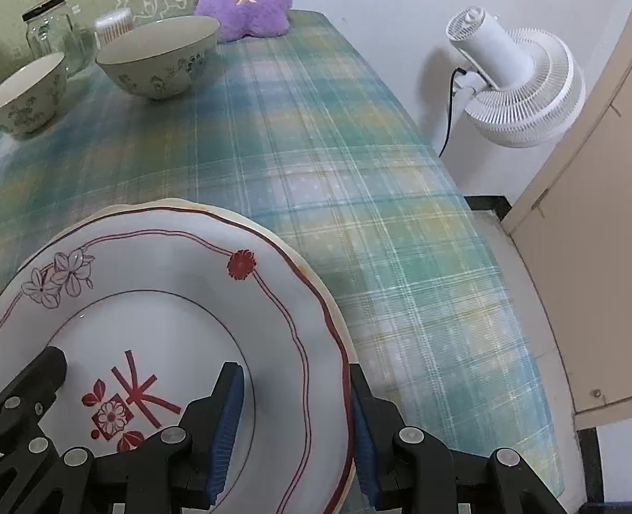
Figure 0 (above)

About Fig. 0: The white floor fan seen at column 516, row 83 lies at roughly 45.1 cm from the camera.
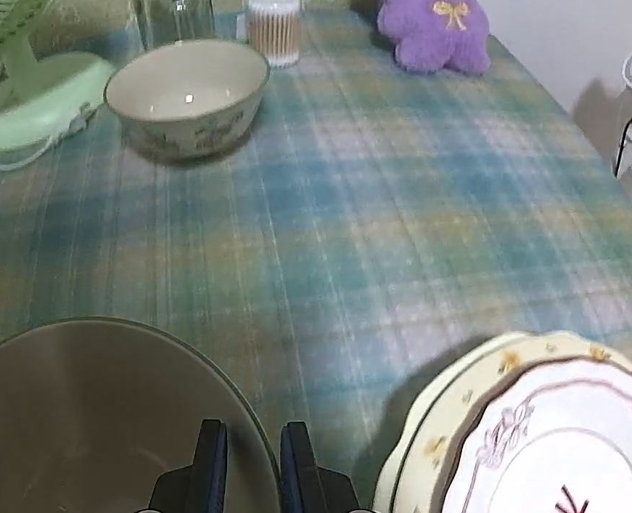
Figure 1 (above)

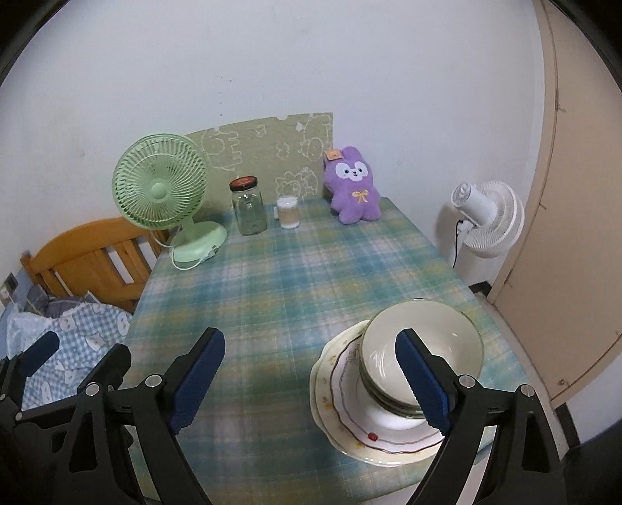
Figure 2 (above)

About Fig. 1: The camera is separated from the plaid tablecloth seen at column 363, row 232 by 31.0 cm.
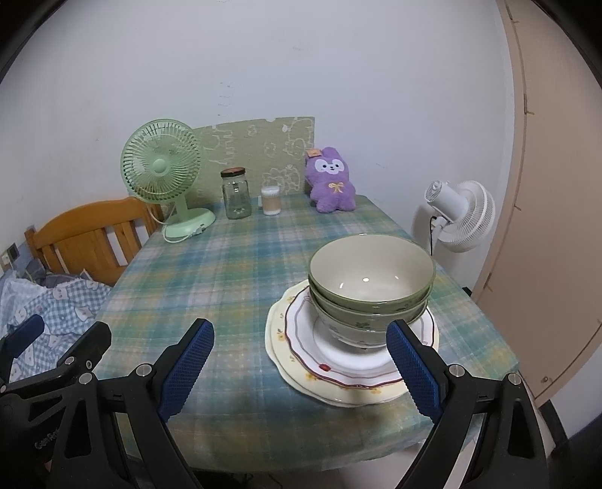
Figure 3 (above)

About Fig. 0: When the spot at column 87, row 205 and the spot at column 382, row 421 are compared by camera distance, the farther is the spot at column 87, row 205.
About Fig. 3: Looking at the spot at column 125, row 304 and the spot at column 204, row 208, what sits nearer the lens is the spot at column 125, row 304.
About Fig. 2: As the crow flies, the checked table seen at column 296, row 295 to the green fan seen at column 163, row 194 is 32.4 cm.
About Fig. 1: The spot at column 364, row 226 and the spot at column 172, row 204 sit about 13.9 cm from each other.
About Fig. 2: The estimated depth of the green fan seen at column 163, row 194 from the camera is 38.6 cm.
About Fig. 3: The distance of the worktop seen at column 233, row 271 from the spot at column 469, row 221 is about 74.3 cm.
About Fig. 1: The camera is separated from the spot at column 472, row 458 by 17.4 cm.
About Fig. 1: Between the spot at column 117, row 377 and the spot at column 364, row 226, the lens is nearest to the spot at column 117, row 377.
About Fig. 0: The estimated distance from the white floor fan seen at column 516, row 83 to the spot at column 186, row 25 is 53.0 cm.
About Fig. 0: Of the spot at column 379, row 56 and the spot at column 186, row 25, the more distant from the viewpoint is the spot at column 379, row 56.
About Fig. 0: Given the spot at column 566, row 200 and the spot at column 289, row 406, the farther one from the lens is the spot at column 566, row 200.
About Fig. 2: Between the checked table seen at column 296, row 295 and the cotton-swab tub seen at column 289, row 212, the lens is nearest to the checked table.
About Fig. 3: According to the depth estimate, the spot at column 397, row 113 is 64.6 cm from the camera.
